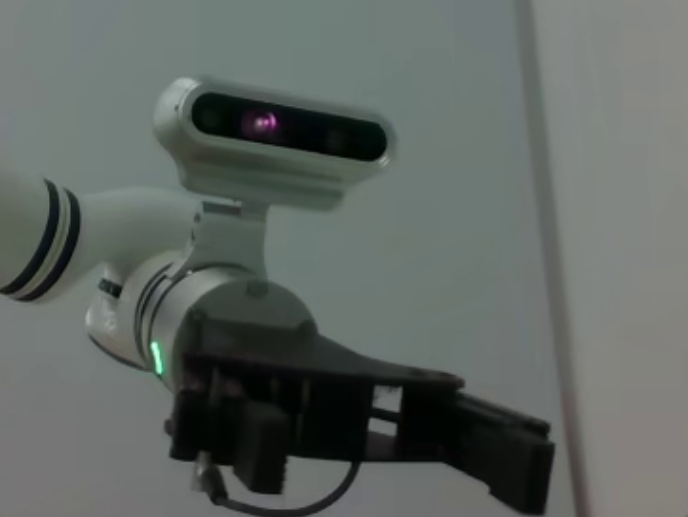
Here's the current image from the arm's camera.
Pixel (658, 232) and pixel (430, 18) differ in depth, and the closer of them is pixel (658, 232).
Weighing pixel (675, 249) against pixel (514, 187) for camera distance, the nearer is pixel (675, 249).
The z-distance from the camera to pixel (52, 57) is 1.36 metres.
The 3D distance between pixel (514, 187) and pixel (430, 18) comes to 0.23 metres.
